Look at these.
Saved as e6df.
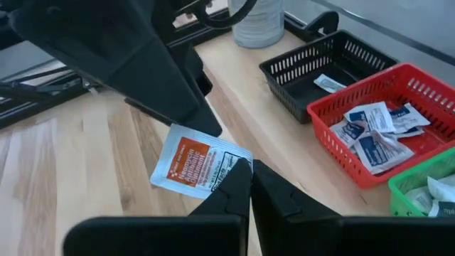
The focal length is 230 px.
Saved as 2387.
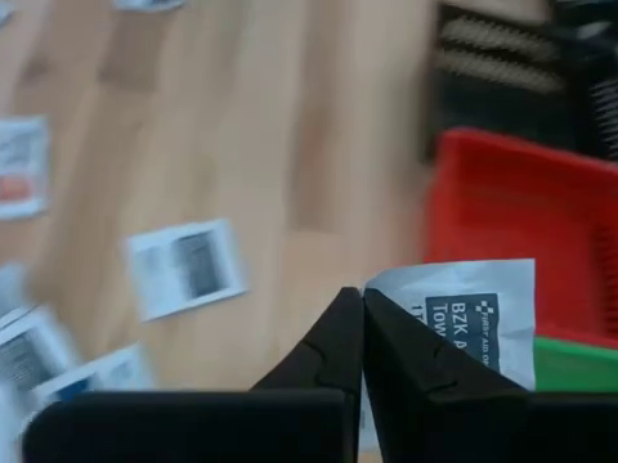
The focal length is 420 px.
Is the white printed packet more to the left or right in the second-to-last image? Right
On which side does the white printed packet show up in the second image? Left
